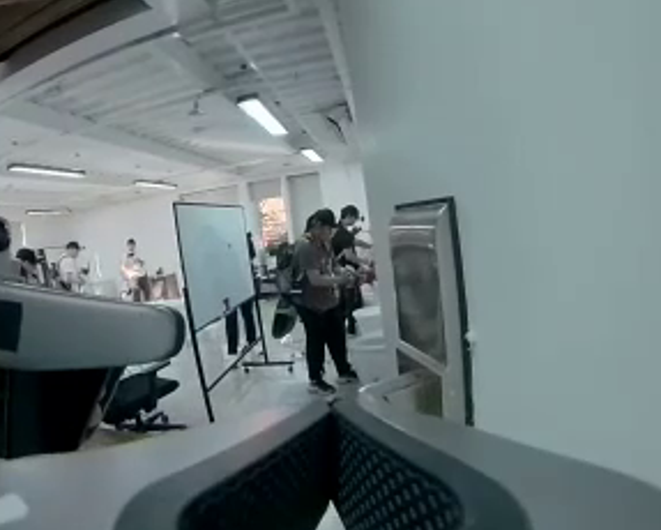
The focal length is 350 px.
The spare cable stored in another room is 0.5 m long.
> farther from camera: the spot at pixel x=51, y=97 or the spot at pixel x=206, y=146?
the spot at pixel x=206, y=146
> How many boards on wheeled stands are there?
One
> Say the depth of the whiteboard near x=215, y=275.
approximately 2.52 meters
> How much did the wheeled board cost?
I can't tell its price from the photo.
> Estimate the real-world distance between the spot at pixel x=166, y=54 and the whiteboard near x=215, y=275.
approximately 1.58 meters
> How far is the spot at pixel x=302, y=187 from the spot at pixel x=266, y=187?
approximately 0.40 meters
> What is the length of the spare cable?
0.5 m
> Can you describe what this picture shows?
It shows a bright, white-walled indoor workspace with several people standing around, a board on a wheeled stand, and a metallic fixture on the wall at right.
